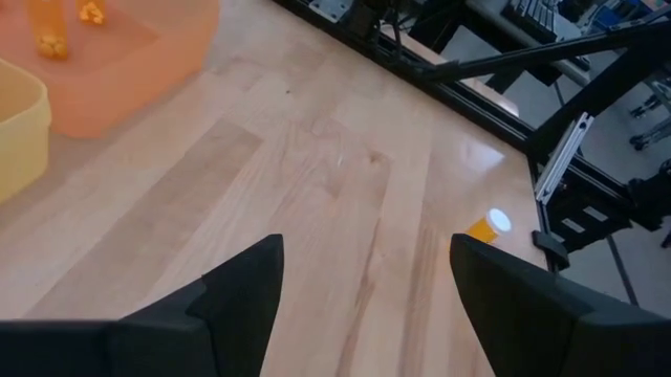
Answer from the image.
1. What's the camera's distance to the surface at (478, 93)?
~60 cm
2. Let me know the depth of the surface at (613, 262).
~216 cm
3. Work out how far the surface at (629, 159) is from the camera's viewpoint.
~336 cm
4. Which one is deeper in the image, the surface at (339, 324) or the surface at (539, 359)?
the surface at (339, 324)
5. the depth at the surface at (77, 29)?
~33 cm
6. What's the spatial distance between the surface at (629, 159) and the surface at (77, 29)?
~439 cm
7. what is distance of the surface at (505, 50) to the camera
~83 cm
